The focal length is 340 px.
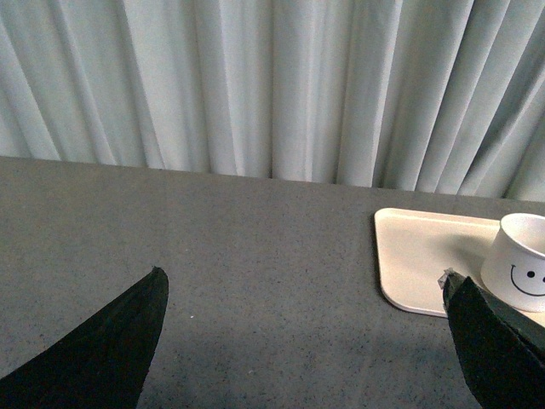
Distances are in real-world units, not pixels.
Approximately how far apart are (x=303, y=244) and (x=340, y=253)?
5.5 cm

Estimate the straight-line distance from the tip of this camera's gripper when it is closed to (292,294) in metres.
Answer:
0.328

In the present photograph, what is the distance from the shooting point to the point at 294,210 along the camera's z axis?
23.29 inches

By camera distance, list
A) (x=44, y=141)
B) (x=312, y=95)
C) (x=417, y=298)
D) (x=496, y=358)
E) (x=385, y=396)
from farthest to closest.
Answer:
1. (x=44, y=141)
2. (x=312, y=95)
3. (x=417, y=298)
4. (x=385, y=396)
5. (x=496, y=358)

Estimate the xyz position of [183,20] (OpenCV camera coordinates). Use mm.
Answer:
(-149, -319, 568)

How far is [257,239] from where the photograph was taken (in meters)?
0.519

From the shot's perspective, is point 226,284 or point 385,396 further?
point 226,284

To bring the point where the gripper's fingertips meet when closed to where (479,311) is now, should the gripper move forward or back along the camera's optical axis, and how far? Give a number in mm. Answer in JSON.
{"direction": "back", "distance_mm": 19}

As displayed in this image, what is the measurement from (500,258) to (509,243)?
0.076 ft

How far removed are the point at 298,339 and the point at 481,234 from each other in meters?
0.359

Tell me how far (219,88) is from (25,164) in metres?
0.487

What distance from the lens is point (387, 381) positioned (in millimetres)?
324

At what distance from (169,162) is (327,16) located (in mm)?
405

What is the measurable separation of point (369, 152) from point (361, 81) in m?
0.128

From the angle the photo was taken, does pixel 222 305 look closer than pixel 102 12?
Yes

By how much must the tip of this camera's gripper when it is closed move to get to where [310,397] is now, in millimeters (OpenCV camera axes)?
(26, 151, 208)

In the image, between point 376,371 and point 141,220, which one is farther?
point 141,220

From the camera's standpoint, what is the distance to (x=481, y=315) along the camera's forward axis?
0.082 m

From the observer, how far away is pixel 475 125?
0.563 m

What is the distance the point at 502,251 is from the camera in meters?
0.383

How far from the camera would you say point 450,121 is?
0.562 meters

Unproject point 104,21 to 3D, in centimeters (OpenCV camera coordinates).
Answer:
(-28.6, -32.1, 57.5)

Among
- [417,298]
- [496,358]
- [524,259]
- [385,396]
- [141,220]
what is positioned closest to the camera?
[496,358]

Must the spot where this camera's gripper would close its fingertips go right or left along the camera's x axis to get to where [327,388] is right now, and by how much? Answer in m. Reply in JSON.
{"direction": "right", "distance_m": 0.043}

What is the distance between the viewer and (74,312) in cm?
38.8

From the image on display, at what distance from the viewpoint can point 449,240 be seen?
20.35 inches

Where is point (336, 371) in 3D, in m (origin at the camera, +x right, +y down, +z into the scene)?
(0.064, 0.159, 0.333)
